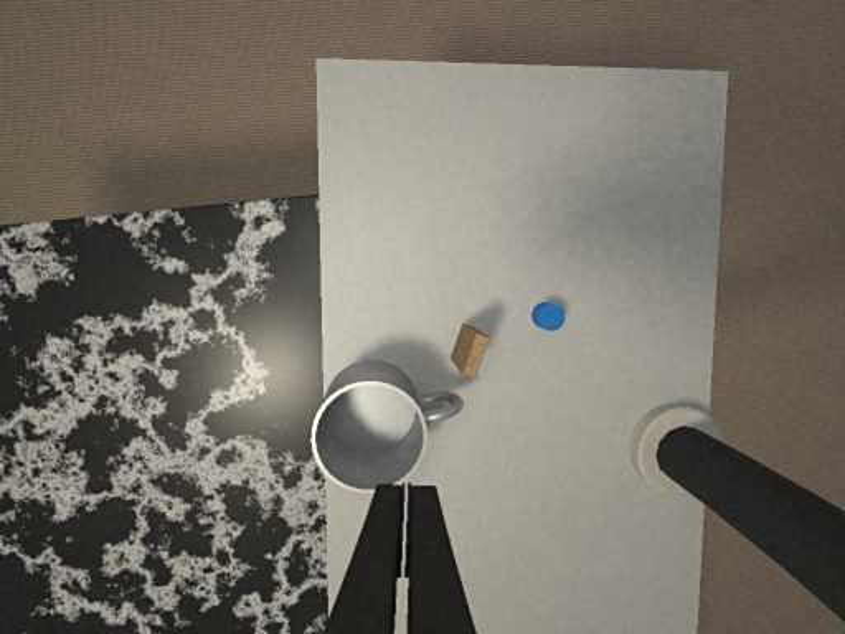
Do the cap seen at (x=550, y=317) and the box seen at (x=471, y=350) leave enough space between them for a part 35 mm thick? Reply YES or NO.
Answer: YES
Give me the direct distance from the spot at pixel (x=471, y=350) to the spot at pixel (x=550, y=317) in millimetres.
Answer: 102 mm
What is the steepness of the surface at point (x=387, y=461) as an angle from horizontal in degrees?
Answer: 90 deg
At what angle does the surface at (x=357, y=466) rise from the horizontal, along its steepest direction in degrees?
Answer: 90 deg
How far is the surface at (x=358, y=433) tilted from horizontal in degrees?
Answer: 0 deg
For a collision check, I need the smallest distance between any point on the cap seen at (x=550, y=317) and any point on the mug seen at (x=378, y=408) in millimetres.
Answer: 101 mm
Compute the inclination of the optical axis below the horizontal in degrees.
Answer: 83 deg
